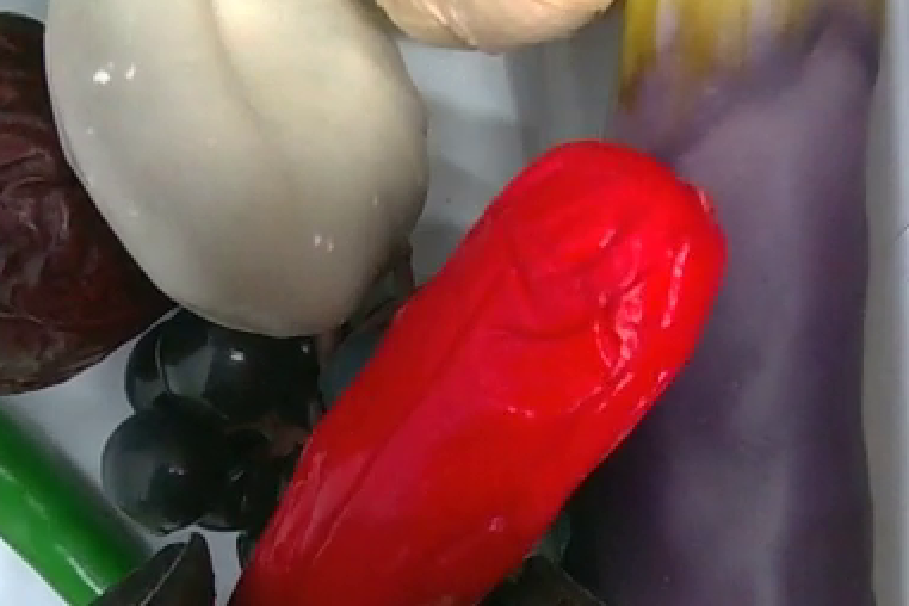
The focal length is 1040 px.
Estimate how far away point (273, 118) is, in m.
0.124
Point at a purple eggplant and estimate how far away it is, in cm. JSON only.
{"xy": [721, 530], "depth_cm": 14.4}
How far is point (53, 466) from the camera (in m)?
0.178
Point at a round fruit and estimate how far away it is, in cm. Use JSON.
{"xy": [168, 447], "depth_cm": 15.1}
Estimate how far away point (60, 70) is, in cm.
11.1
